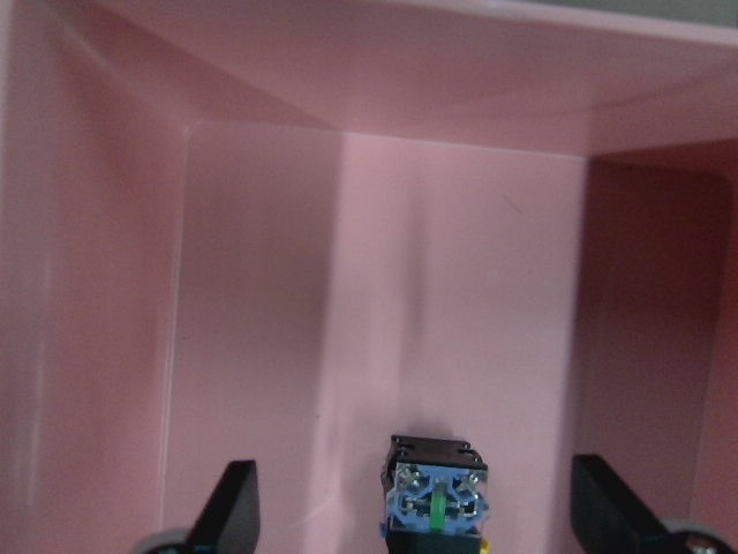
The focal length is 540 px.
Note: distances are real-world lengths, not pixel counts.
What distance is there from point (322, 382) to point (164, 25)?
0.445ft

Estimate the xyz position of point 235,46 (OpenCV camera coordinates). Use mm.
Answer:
(-35, -61, 140)

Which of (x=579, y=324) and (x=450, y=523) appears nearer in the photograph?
(x=450, y=523)

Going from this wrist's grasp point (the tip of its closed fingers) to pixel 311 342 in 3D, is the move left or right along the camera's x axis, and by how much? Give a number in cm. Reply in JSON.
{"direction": "left", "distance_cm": 3.5}

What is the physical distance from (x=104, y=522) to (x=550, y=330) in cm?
17.5

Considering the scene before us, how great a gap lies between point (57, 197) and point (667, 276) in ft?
0.713

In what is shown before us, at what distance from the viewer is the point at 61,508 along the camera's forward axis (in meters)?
0.148

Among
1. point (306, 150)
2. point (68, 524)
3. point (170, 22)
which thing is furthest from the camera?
point (306, 150)

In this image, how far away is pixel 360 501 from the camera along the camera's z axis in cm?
21.7

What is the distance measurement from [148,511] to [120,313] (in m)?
0.085

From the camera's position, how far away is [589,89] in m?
0.145

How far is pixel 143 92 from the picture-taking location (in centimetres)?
16.7

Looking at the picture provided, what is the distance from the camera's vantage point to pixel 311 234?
8.25 inches

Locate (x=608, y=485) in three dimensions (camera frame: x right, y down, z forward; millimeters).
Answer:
(56, 49, 127)

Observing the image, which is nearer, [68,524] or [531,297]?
[68,524]

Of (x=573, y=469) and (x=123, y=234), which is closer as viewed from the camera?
(x=573, y=469)

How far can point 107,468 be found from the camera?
0.567 ft

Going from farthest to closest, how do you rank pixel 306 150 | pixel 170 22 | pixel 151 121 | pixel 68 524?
pixel 306 150 > pixel 151 121 > pixel 68 524 > pixel 170 22

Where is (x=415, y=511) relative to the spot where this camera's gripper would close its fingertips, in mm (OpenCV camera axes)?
(4, 24, 26)

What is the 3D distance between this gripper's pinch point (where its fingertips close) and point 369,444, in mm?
57

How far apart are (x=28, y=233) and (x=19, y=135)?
0.073ft

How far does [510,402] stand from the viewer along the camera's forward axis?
0.218m

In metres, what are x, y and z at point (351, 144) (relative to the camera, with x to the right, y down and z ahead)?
(-0.008, -0.052, 0.209)

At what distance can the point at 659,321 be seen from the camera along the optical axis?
8.62 inches

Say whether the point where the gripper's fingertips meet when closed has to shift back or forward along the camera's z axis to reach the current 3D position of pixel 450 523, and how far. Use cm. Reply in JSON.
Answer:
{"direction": "forward", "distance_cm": 2.7}

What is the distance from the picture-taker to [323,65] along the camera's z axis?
0.483ft

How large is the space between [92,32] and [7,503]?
0.114 meters
